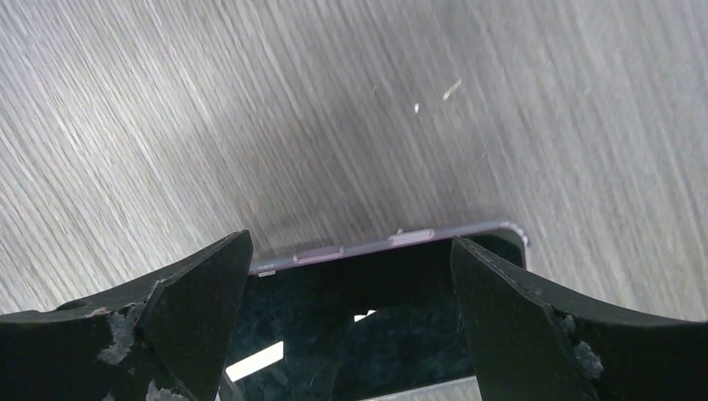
Input: How much space is there between your fingertips and the purple case at [367, 317]? [centimetres] Leave out the unit.
Output: 3.8
